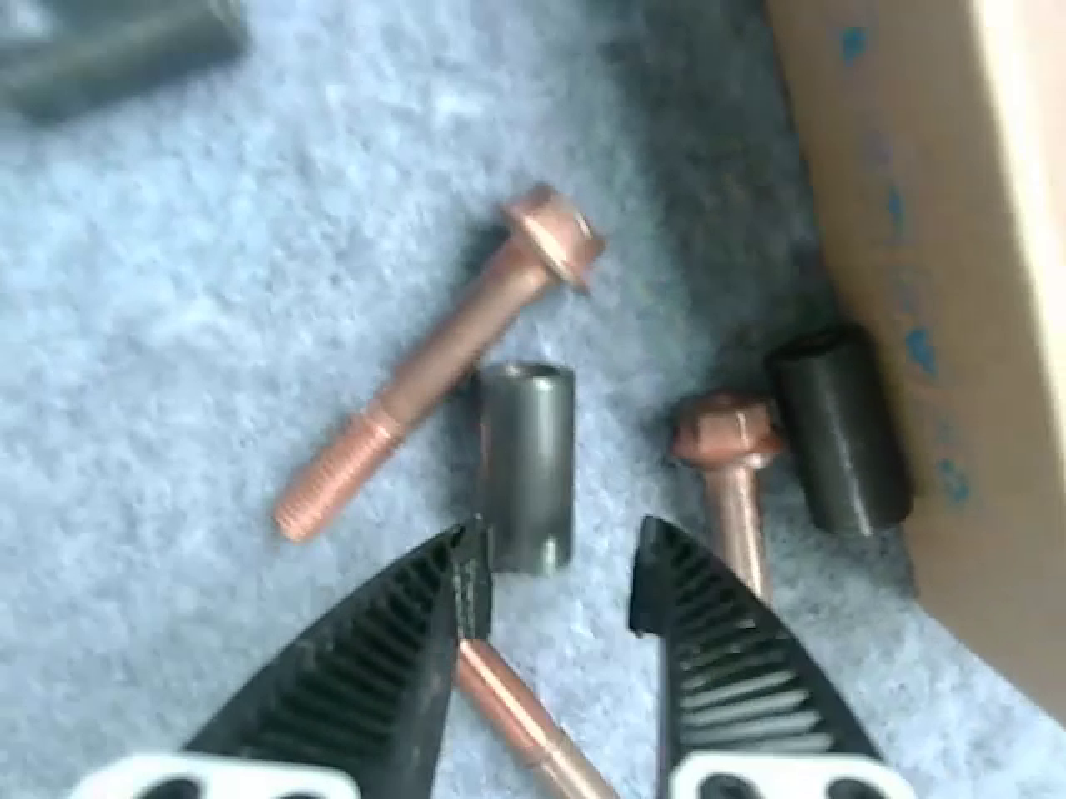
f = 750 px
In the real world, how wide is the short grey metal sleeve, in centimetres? 1.6
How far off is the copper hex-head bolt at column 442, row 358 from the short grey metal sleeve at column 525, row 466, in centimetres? 2.3
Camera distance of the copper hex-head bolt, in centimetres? 12.6
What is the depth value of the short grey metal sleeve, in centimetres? 12.5
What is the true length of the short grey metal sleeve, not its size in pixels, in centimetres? 3.6
